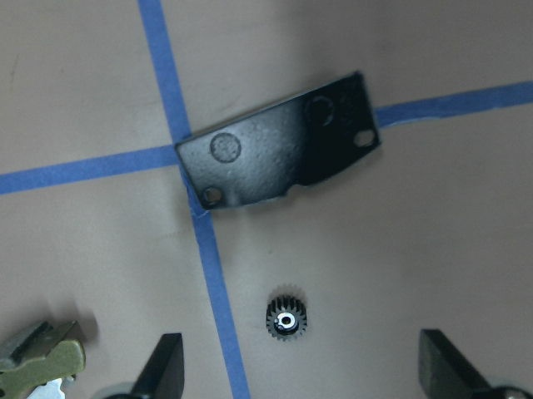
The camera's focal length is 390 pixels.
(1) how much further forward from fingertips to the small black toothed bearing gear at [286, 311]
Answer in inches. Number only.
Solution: 1.6
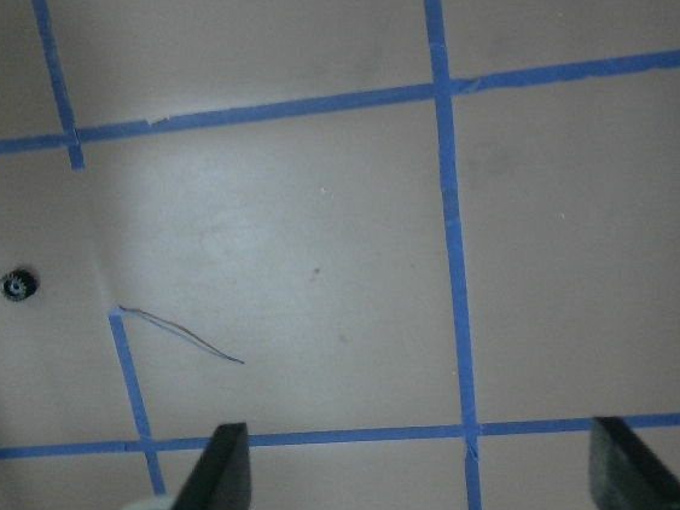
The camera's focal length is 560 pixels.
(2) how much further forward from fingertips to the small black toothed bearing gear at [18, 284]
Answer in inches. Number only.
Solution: 9.5
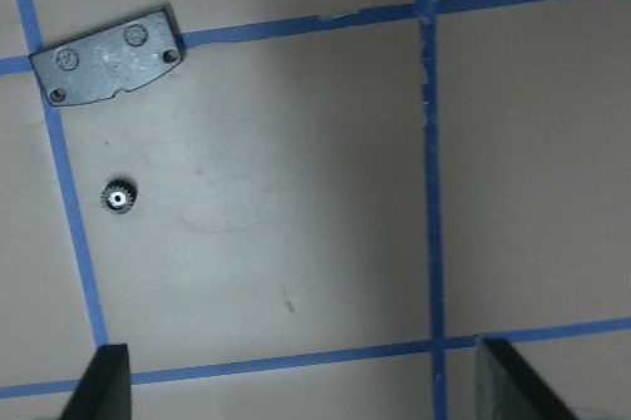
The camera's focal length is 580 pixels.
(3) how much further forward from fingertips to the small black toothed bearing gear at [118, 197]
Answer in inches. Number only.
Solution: 8.9
